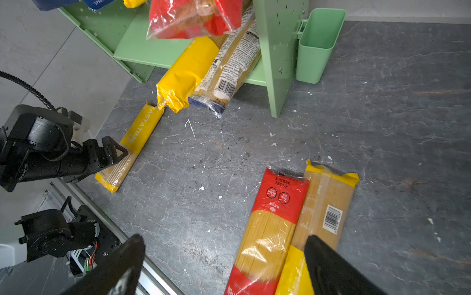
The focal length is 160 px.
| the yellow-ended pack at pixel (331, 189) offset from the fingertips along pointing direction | 16.9 centimetres |
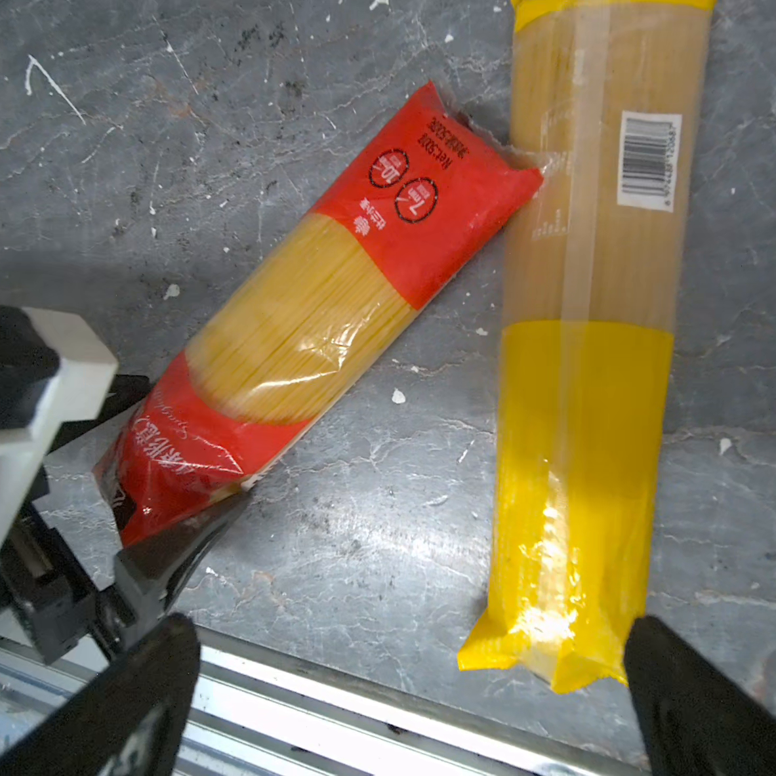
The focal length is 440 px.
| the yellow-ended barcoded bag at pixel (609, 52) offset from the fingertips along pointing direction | 16.1 centimetres |
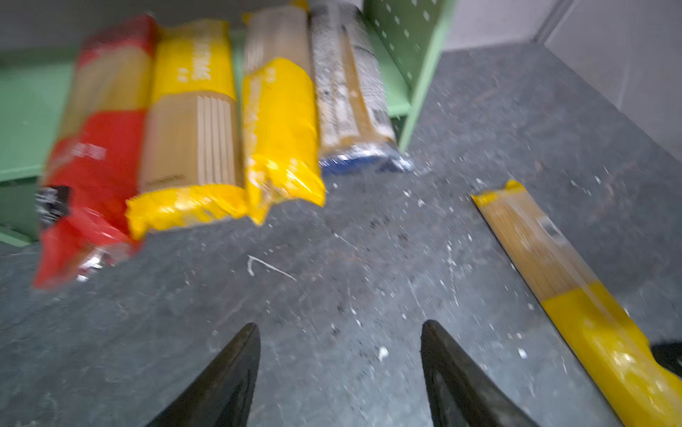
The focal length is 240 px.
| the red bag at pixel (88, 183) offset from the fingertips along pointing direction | 9.1 centimetres |
